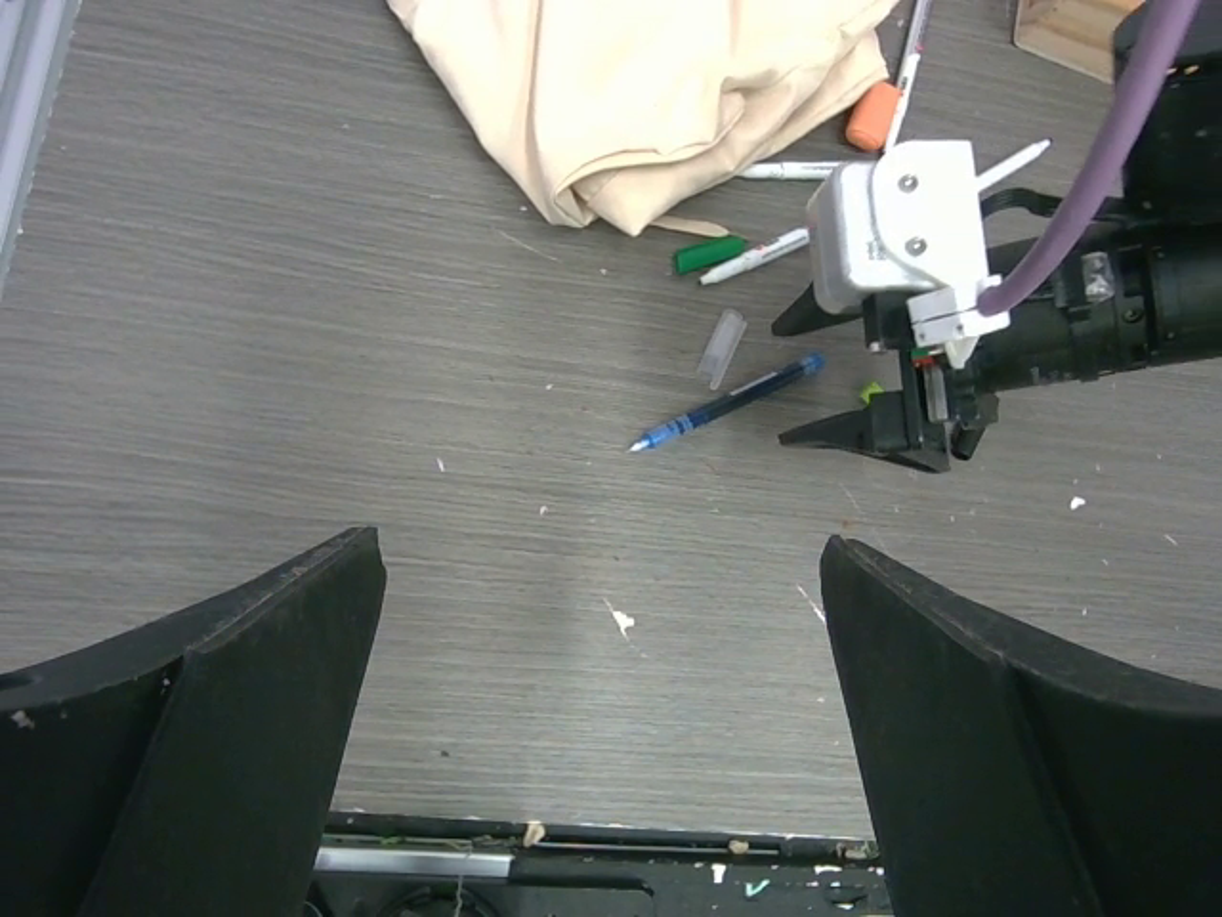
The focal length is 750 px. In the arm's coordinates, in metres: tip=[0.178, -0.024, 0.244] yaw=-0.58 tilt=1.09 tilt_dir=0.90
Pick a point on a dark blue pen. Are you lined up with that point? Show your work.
Dark blue pen: pixel (770, 383)
Going straight down, the gripper lands at: (525, 587)
Offset right in the image ≈ 0.129 m
Offset up in the image ≈ 0.112 m
Image right, in the arm's axes = (cos(yaw), sin(yaw)) = (cos(-0.58), sin(-0.58)) = (0.836, -0.548)
Image up, in the arm's axes = (-sin(yaw), cos(yaw)) = (0.548, 0.836)
Move = offset right * image right + offset up * image up = 0.129 * (0.836, -0.548) + 0.112 * (0.548, 0.836) = (0.169, 0.023) m
Target = tip + move = (0.178, -0.024) + (0.169, 0.023) = (0.347, -0.001) m
Distance to move = sqrt(0.169^2 + 0.023^2) = 0.171 m
Lined up (within 0.02 m)? 0.171 >= 0.02, so no
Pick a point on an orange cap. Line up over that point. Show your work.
Orange cap: pixel (867, 128)
Going straight down, the gripper lands at: (525, 587)
Offset right in the image ≈ 0.190 m
Offset up in the image ≈ 0.269 m
Image right, in the arm's axes = (cos(yaw), sin(yaw)) = (cos(-0.58), sin(-0.58)) = (0.836, -0.548)
Image up, in the arm's axes = (-sin(yaw), cos(yaw)) = (0.548, 0.836)
Move = offset right * image right + offset up * image up = 0.190 * (0.836, -0.548) + 0.269 * (0.548, 0.836) = (0.306, 0.121) m
Target = tip + move = (0.178, -0.024) + (0.306, 0.121) = (0.484, 0.097) m
Distance to move = sqrt(0.306^2 + 0.121^2) = 0.329 m
Lined up to begin with (within 0.02 m)? 0.329 >= 0.02, so no
